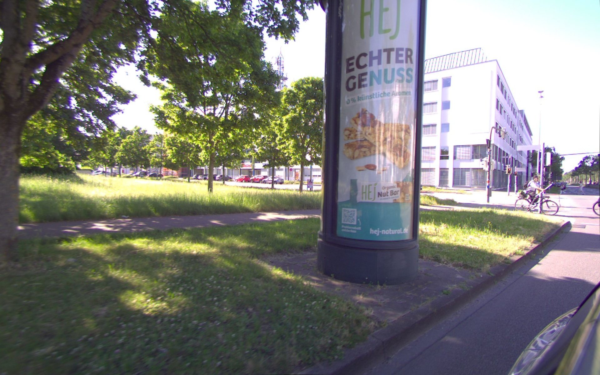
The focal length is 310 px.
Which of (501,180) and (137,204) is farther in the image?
(501,180)

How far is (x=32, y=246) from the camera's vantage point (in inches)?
187

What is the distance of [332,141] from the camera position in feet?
14.3

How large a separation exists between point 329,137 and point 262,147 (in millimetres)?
27454

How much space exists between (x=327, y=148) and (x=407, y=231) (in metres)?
3.59

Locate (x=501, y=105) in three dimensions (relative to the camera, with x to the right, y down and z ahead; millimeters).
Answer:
(32943, -12057, 49666)

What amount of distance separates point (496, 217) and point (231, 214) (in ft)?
28.3

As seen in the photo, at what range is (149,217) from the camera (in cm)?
891

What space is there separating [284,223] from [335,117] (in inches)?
155

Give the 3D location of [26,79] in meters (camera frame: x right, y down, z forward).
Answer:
(-3.84, -1.43, 4.42)

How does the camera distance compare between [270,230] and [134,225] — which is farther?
[134,225]

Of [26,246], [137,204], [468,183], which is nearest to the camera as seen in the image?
[26,246]

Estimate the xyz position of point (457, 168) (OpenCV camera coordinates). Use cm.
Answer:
(2560, -234, 4929)

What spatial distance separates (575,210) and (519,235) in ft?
42.7

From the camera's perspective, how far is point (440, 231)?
7.43 meters

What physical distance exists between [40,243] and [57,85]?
2.73 metres

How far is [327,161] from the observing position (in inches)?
174

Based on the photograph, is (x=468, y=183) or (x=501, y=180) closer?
(x=468, y=183)

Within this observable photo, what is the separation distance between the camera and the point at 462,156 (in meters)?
48.7

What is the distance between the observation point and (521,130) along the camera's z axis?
78648 millimetres

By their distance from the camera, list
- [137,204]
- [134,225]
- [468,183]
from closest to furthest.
[134,225], [137,204], [468,183]

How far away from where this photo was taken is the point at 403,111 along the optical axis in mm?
4145

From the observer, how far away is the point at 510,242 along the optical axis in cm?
651
